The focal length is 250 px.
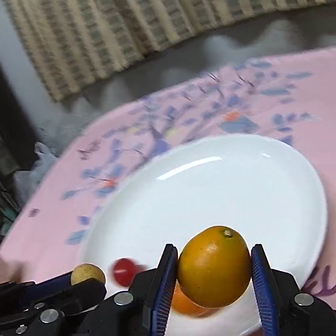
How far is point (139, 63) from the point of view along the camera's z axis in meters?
1.088

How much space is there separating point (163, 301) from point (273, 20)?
1.023m

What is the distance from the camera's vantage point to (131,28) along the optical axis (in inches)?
33.55

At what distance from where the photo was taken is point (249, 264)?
10.5cm

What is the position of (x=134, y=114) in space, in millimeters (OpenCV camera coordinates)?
(-86, -132, 621)

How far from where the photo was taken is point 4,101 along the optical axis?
52.59 inches

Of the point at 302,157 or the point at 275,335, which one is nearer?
the point at 275,335

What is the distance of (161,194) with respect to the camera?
1.050ft

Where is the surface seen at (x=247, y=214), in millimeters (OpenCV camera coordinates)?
(76, 45, 234)

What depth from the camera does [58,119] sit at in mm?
1452

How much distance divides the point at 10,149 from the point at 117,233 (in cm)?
149.1

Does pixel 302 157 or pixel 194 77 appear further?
pixel 194 77

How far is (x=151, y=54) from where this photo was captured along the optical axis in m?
1.044

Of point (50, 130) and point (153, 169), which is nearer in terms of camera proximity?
point (153, 169)

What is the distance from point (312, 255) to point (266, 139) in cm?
15.2

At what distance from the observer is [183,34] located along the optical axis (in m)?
0.838

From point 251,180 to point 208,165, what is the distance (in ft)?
0.208
